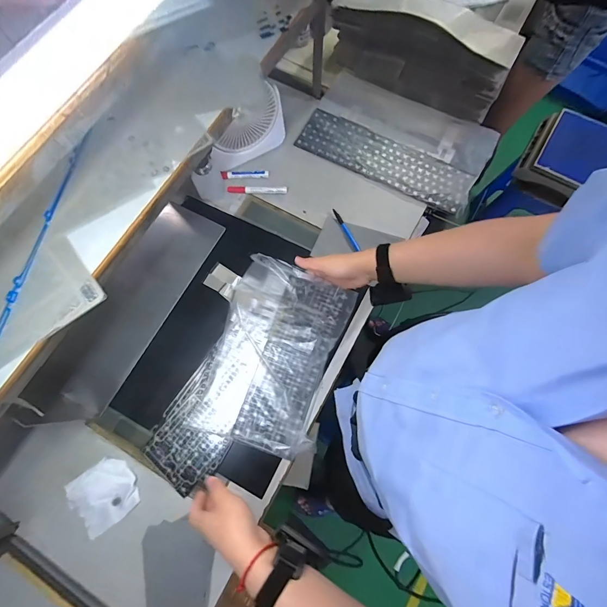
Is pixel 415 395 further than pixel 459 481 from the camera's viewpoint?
Yes

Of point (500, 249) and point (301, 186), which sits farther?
point (301, 186)

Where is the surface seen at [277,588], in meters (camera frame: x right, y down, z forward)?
(-0.029, 0.315, 0.355)

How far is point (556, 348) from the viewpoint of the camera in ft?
0.715

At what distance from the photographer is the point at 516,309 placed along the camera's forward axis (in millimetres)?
279

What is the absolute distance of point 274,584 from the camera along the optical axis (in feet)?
1.168

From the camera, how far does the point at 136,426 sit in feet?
2.082

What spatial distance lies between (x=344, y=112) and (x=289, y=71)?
0.223m

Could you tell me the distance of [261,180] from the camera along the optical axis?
2.582 ft

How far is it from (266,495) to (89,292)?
455 mm

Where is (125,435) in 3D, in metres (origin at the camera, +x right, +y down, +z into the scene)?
(-0.347, 0.259, 0.628)

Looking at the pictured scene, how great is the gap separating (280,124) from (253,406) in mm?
644

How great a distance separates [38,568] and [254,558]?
485mm

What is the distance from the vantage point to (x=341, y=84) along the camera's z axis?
88.6 cm

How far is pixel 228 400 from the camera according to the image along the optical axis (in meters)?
0.633

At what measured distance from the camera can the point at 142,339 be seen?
71.5cm

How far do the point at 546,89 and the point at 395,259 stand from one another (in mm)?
1202

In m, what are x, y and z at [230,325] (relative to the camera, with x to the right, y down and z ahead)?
(-0.153, 0.046, 0.676)

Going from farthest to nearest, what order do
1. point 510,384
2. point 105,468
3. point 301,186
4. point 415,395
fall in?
point 301,186, point 105,468, point 415,395, point 510,384

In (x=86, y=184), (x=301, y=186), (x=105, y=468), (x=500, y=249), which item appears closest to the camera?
(x=500, y=249)

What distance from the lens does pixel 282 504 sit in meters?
1.268

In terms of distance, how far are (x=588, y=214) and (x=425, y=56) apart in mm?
704

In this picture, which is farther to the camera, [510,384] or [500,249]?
[500,249]
